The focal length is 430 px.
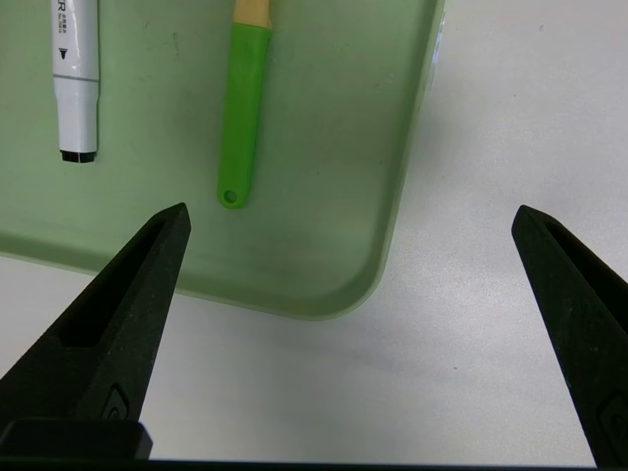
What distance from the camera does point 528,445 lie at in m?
0.220

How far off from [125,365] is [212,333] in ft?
0.495

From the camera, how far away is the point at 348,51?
0.583 feet

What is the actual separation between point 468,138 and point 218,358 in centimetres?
16.7

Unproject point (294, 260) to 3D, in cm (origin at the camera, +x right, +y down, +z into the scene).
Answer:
(-1.0, 1.2, 20.6)

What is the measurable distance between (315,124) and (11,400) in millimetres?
152

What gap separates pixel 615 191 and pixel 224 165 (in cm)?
17.0

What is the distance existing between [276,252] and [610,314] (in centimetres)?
14.7

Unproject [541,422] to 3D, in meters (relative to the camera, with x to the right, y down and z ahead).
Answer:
(0.117, 0.096, 0.215)

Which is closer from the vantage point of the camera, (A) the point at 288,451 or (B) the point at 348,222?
(B) the point at 348,222

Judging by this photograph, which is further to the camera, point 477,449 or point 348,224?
point 477,449

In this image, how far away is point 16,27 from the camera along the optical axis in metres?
0.192

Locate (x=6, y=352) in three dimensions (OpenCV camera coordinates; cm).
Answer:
(-18.0, 6.9, 24.6)

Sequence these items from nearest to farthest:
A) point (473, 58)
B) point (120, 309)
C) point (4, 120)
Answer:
point (120, 309) < point (473, 58) < point (4, 120)

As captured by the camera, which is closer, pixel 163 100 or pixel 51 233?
pixel 163 100

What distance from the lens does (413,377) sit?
217 millimetres

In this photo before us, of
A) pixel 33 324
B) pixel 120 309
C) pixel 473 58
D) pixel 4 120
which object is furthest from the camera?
pixel 33 324

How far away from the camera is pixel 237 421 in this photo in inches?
9.40

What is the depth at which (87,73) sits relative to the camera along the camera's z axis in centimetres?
18.2

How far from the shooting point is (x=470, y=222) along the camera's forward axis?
0.632 feet

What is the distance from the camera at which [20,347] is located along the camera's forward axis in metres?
0.243

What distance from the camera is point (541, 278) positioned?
104 mm

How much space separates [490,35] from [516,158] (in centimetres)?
5.2
